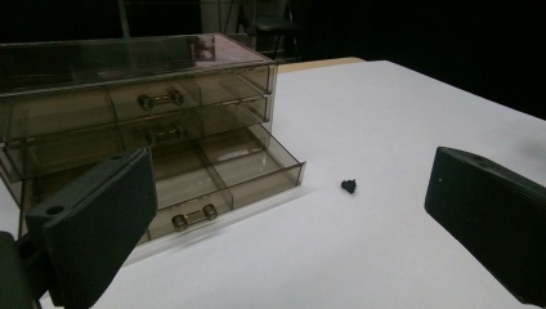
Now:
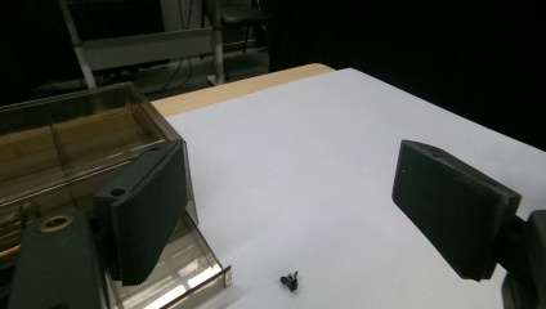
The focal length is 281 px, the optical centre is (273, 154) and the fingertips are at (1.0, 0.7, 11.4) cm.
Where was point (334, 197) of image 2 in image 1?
[378, 141]
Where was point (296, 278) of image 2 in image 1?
[355, 183]
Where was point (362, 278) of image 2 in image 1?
[408, 192]
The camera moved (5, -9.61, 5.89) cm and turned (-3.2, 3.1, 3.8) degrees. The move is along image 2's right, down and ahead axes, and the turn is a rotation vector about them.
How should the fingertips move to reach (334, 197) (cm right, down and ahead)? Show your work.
Match in image 1: (378, 141)
Lens distortion: small
Corrected for the turn = (378, 141) rotated by (3.2, -3.1, -3.8) degrees = (360, 119)
Shift in y = 119 - 197 = -78 px
Pixels from centre = 119 - 154 = -35 px
Depth = (focal length * move down - pixels from centre * move ahead) / shift = (281 * (-9.61) - (-35) * 5.89) / (-78) = (-2700.41 - (-206.15)) / (-78) = -2494.26 / (-78) = 32.0 cm
Right of the camera = (x - centre x) * depth / focal length = (334 - 273) * 32.0 / 281 = 6.9 cm
Down from the camera = (y - centre y) * depth / focal length = (197 - 154) * 32.0 / 281 = 4.9 cm
Offset = (right, down, depth) - fingertips = (6.9, 4.9, 32.0) - (1.0, 0.7, 11.4) = (5.9, 4.2, 20.6) cm
Would the fingertips close on that exact spot? no
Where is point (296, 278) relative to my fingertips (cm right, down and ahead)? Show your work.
Match in image 1: (355, 183)
Lens distortion: small
Corrected for the turn = (355, 183) rotated by (3.2, -3.1, -3.8) degrees = (340, 162)
Shift in y = 162 - 278 = -116 px
Pixels from centre = 162 - 154 = 8 px
Depth = (focal length * move down - pixels from centre * move ahead) / shift = (281 * (-9.61) - 8 * 5.89) / (-116) = (-2700.41 - 47.12) / (-116) = -2747.53 / (-116) = 23.7 cm
Right of the camera = (x - centre x) * depth / focal length = (296 - 273) * 23.7 / 281 = 1.9 cm
Down from the camera = (y - centre y) * depth / focal length = (278 - 154) * 23.7 / 281 = 10.5 cm
Offset = (right, down, depth) - fingertips = (1.9, 10.5, 23.7) - (1.0, 0.7, 11.4) = (0.9, 9.8, 12.3) cm
Would the fingertips close on that exact spot? no
